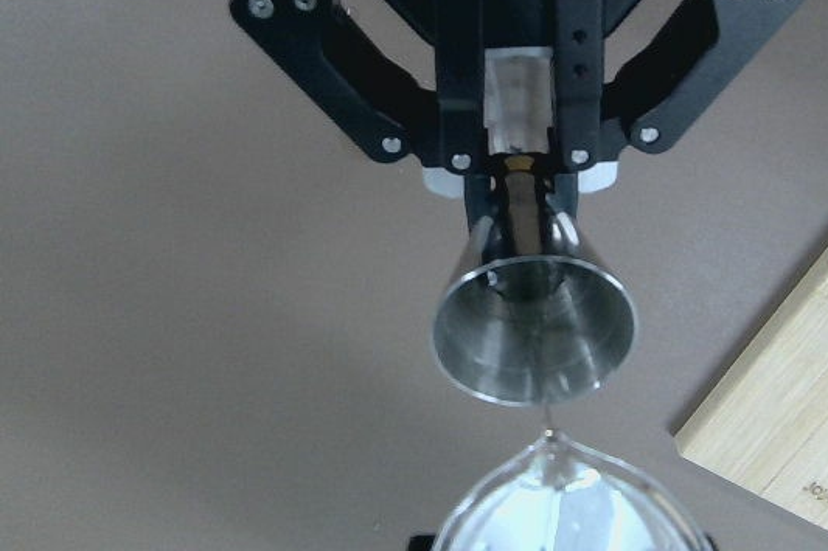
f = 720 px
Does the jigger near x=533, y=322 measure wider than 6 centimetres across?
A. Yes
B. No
B

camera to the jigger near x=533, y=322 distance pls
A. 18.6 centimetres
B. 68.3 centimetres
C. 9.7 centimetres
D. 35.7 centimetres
A

